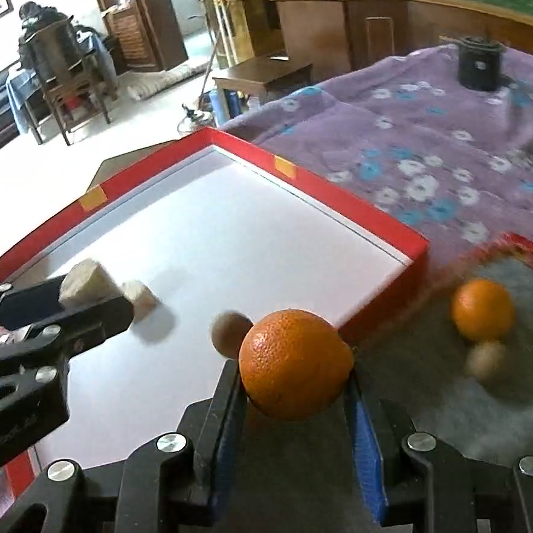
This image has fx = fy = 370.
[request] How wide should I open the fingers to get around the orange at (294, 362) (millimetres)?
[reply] 32 mm
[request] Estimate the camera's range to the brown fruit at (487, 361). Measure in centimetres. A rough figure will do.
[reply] 15 cm
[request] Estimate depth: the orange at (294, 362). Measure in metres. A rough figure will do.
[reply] 0.10 m
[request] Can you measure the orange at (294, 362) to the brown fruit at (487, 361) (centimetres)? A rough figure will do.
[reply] 11 cm
